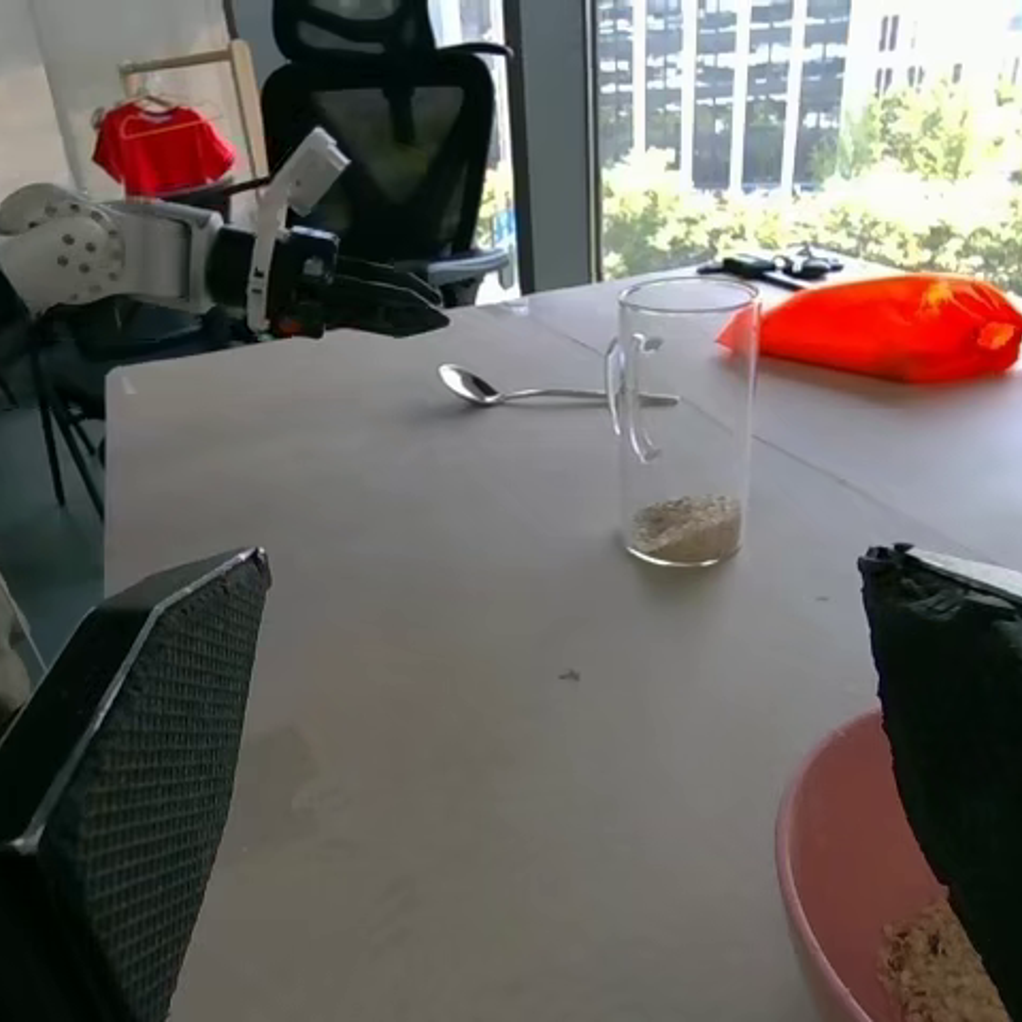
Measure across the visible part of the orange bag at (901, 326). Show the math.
True size ≈ 7.8 cm
Edge pixels: (901, 277), (901, 380)
Size in the image = 380 − 277 = 103 px
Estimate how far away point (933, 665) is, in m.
0.08
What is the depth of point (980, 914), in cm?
7.3
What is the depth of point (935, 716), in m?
0.08
